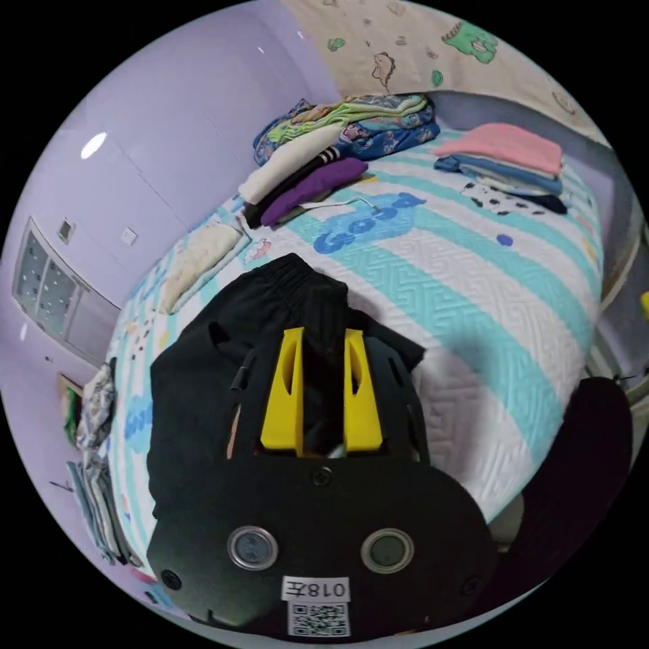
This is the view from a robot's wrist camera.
(1) 23 centimetres — is point (359, 210) closer than that to the camera?
Solution: Nope
(2) Which lies at a shorter distance from the camera: point (414, 261) or point (163, 309)? Tell me briefly.
Solution: Point (414, 261), it seems.
(3) Give the depth of point (348, 182) relative to the camera. Tell me briefly.
Solution: I'd say 50.7 centimetres.
